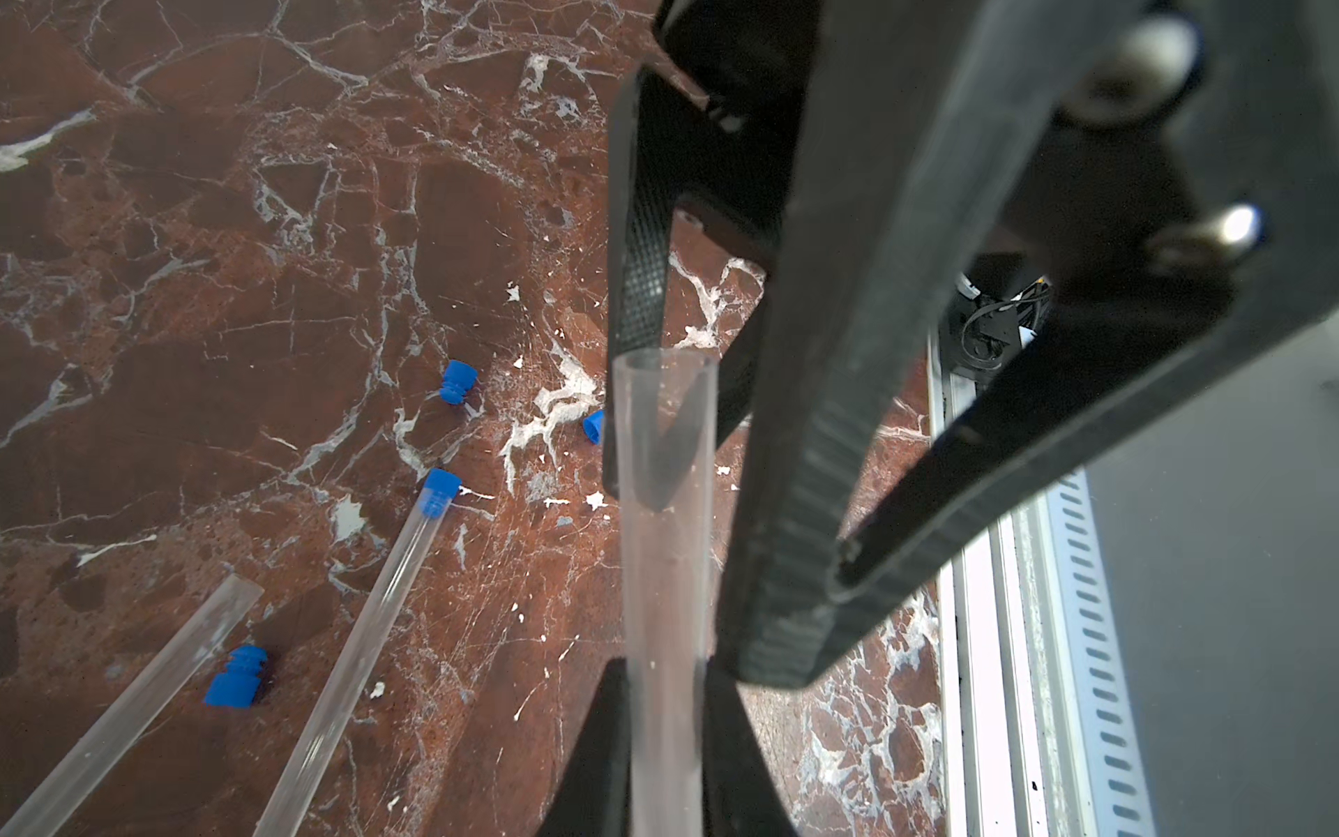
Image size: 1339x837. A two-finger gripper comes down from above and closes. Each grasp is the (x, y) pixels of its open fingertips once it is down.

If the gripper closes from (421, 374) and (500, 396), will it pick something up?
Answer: Yes

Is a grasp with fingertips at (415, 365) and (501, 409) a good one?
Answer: Yes

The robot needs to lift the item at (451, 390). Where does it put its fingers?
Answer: [[429, 379], [490, 398]]

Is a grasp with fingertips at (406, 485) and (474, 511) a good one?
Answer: Yes

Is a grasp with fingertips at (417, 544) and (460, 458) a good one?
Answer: No

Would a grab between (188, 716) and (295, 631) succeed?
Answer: Yes

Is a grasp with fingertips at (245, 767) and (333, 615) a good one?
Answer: No

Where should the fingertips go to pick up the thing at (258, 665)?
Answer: [[220, 740], [275, 615]]

